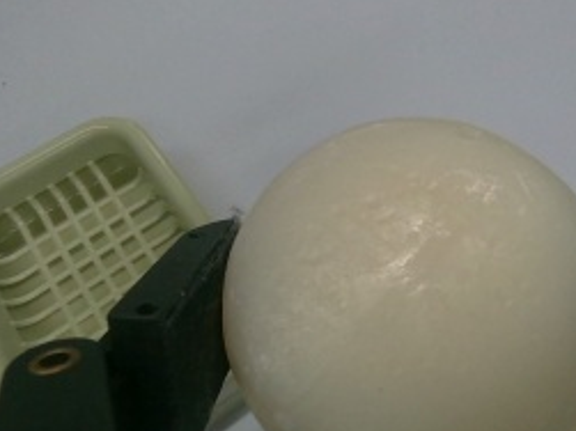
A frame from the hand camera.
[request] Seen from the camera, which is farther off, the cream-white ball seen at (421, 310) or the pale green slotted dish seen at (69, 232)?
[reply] pale green slotted dish
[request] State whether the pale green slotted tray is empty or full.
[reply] Empty, as far as visible
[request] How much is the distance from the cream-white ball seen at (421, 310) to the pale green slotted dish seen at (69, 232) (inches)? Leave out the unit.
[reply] 6.9
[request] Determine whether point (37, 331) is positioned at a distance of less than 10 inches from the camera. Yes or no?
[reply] Yes
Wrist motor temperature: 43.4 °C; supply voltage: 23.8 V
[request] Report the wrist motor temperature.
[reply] 43.4 °C
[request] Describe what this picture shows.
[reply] A large, shiny cream-white rounded object sits beside a dark gripper jaw, with a pale green slotted tray behind it on a plain greyish-white surface.
